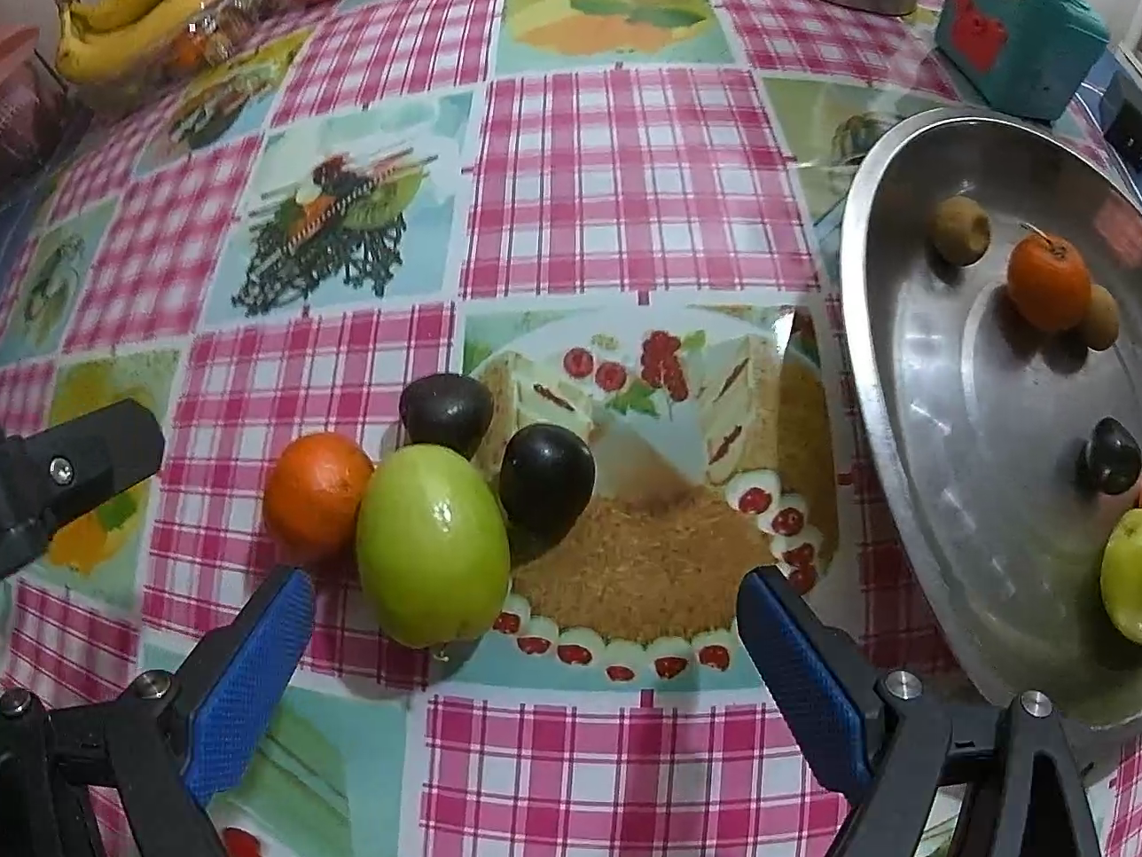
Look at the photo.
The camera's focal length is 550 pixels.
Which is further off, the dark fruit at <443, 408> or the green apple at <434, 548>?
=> The dark fruit
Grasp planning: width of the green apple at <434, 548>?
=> ~1.4 inches
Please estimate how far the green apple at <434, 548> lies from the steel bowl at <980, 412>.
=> ~6.7 inches
